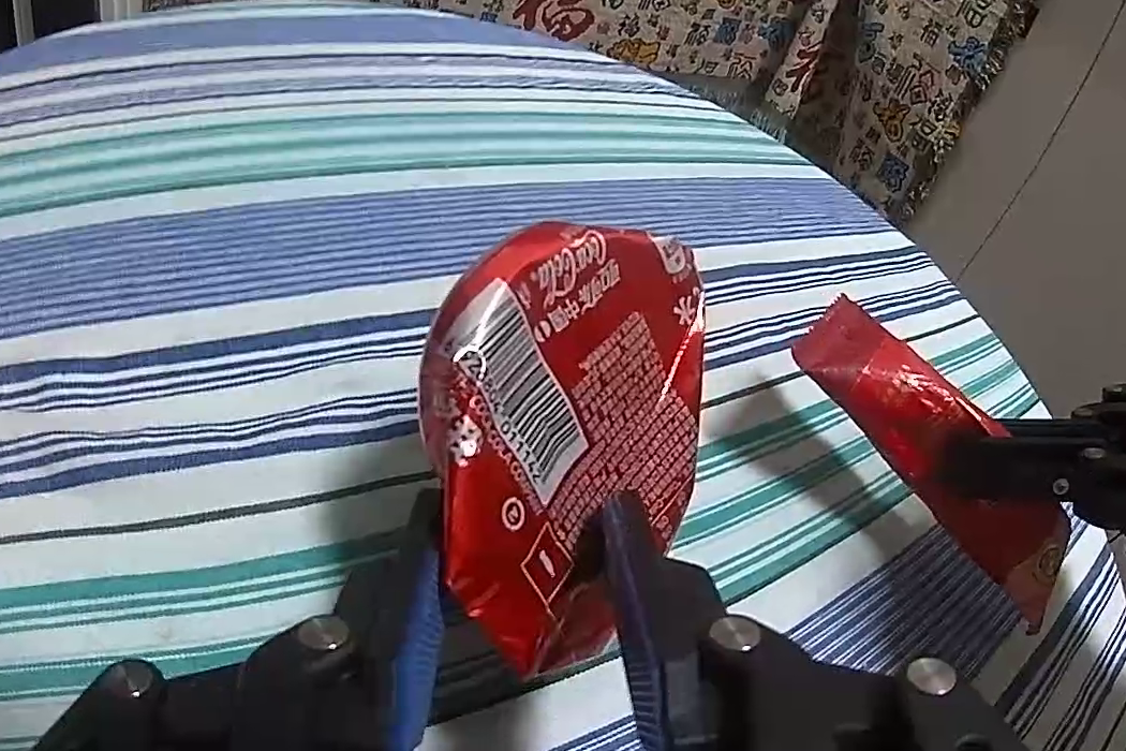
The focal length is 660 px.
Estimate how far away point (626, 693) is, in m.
0.135
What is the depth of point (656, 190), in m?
0.298
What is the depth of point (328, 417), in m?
0.171
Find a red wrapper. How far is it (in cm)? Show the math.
Location: (561, 367)
Endpoints: (544, 671), (569, 224)
Size in pixels = sqrt((569 - 544)^2 + (671 - 224)^2) = 448 px
Actual size ≈ 8.5 cm
Depth = focal length * actual size / size in pixels = 660 * 8.5 / 448 = 12.5 cm
